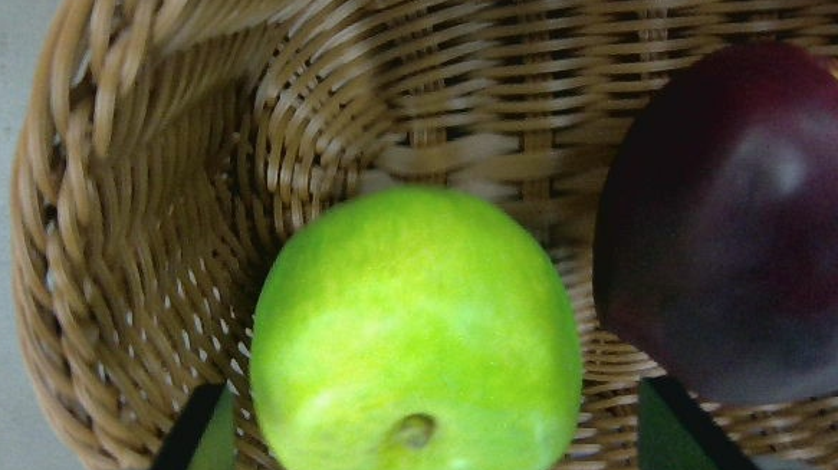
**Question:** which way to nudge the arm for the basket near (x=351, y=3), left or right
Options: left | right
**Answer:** left

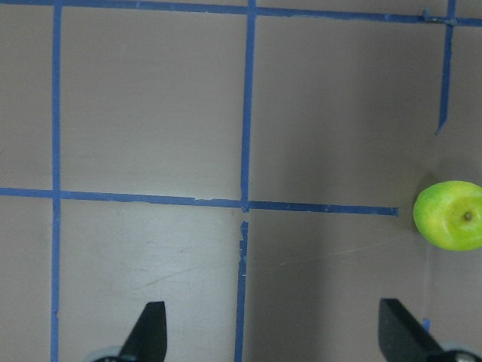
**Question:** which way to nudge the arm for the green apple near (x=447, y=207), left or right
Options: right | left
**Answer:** right

